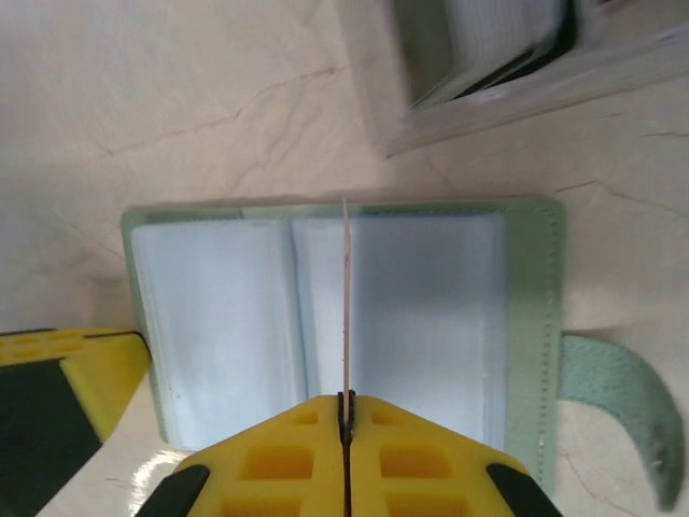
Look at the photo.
Shift needed to aim at the slotted rack seen at (484,65), excluding any forward motion? In centimeters, please. Answer: 2.2 centimetres right / 7.1 centimetres up
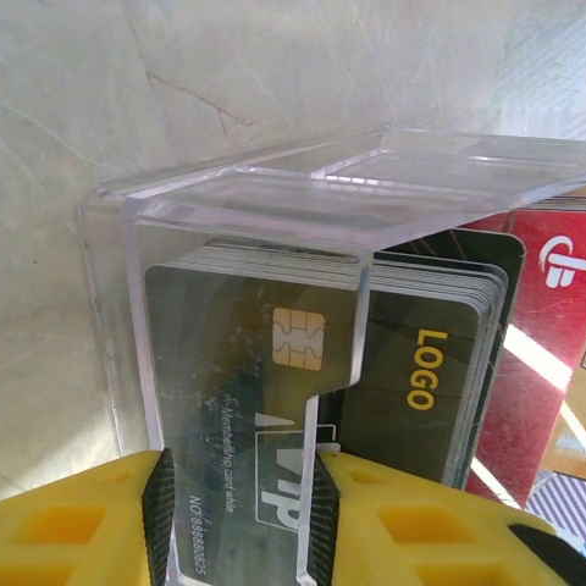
Shift needed to aim at the red card seen at (567,304), excluding any forward motion? In centimeters, please. Answer: 6.5 centimetres right / 2.9 centimetres up
